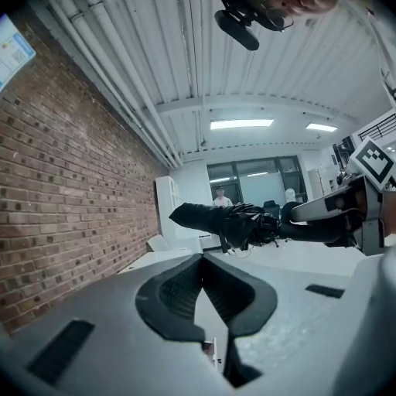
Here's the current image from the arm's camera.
<question>Quick one: depth of the surface at (213, 248)? In metres, please.</question>
<answer>3.10</answer>
<question>What distance is the surface at (94, 193) from the camera at? In metres, please.</question>
<answer>0.77</answer>
<question>Can you tell me whether the surface at (152, 128) or the surface at (293, 130) is closer to the camera?</question>
<answer>surface at (152, 128)</answer>
<question>How far back from the lens is the surface at (252, 116)? In metres, please.</question>
<answer>1.96</answer>
<question>Distance of the surface at (226, 92) relative to the surface at (152, 128)? In metres, please.</question>
<answer>1.28</answer>
